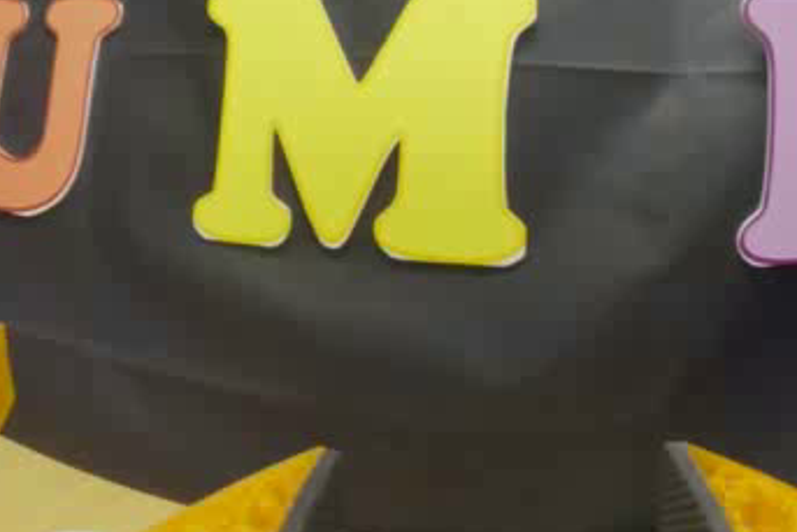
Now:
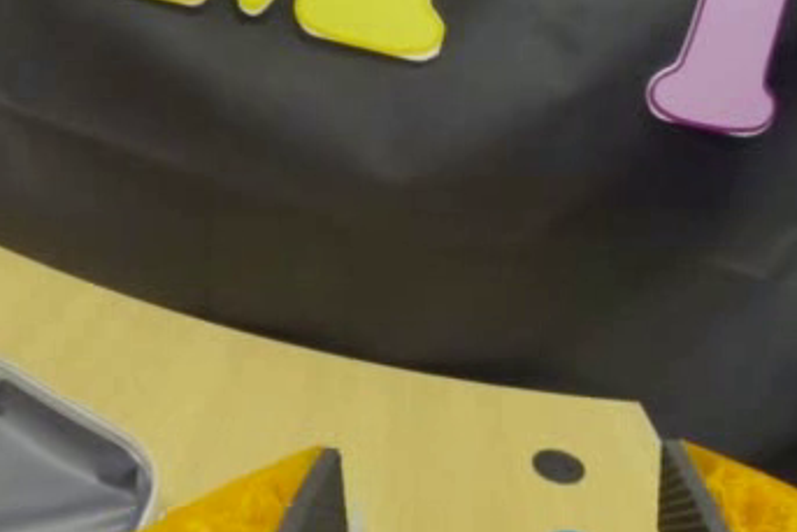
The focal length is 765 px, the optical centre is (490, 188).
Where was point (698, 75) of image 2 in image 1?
[784, 213]
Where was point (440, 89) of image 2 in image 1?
[533, 286]
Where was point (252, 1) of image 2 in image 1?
[331, 234]
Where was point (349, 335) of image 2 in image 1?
out of view
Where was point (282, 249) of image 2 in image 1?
[411, 463]
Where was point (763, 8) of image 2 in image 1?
out of view
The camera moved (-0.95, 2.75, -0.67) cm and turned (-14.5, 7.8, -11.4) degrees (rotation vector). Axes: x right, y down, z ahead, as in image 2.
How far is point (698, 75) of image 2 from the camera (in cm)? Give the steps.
Match in image 1: (784, 213)
Lens distortion: too large to triangulate
Depth ≈ 77.3 cm
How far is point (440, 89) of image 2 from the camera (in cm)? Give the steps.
Match in image 1: (533, 286)
Lens distortion: too large to triangulate
Depth ≈ 77.0 cm
